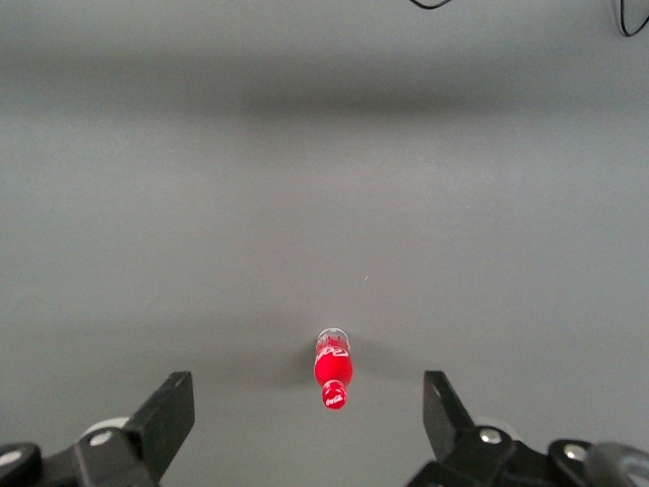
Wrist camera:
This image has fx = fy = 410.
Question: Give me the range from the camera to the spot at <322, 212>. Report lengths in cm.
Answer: 61.8

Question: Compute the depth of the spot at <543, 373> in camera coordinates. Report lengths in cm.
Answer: 63.8

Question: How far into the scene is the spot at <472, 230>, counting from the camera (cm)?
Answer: 61.5

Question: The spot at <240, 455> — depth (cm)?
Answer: 66.2

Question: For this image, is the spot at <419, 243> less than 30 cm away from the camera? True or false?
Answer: false

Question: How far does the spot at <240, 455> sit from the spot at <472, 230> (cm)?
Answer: 51.8

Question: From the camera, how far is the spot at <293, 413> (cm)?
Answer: 64.8

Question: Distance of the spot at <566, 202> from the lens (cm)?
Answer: 60.8

